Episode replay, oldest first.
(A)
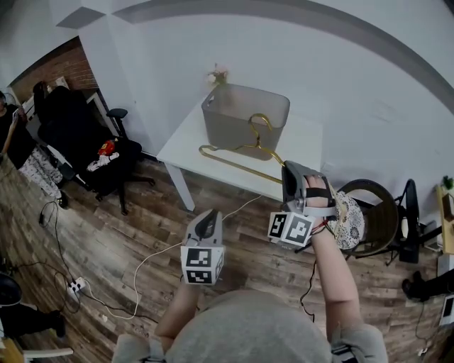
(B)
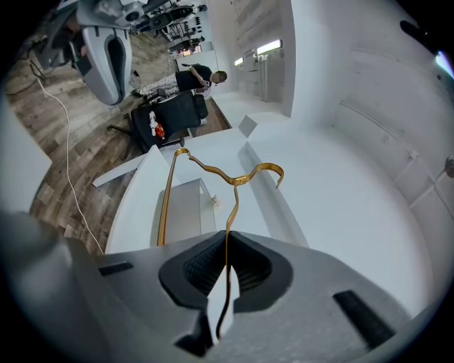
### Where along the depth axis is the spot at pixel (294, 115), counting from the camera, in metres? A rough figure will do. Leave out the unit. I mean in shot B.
1.1

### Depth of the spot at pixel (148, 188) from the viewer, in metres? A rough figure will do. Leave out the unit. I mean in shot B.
0.4

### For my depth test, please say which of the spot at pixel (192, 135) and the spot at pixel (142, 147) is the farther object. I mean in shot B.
spot at pixel (192, 135)

